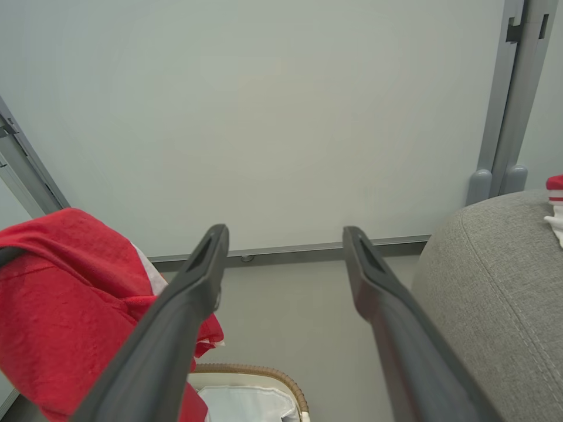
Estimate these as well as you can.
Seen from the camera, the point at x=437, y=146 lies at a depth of 55.9 cm.
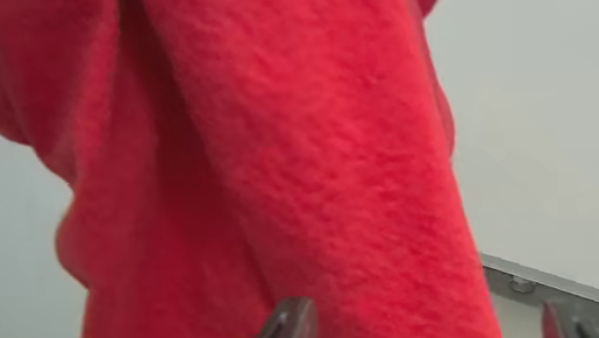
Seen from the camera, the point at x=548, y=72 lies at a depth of 58.7 cm.
